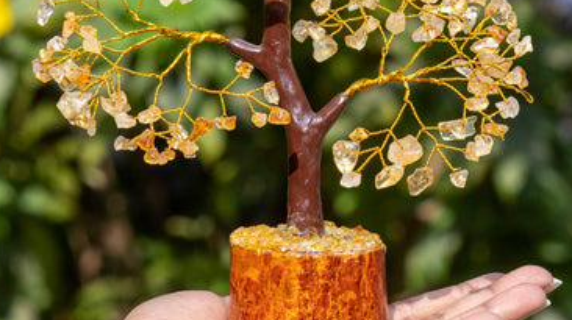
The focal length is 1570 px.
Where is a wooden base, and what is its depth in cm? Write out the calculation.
Pixel: (307, 291)
Endpoints: (230, 286), (385, 294)
Apparent size = sqrt((385 - 230)^2 + (294 - 286)^2) = 155 px
Real size: about 5.8 cm
Distance from the camera = focal length * real size / apparent size = 1570 * 5.8 / 155 = 58.7 cm
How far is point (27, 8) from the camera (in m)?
1.027
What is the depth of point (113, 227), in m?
1.238
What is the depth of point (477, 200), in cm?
111.5
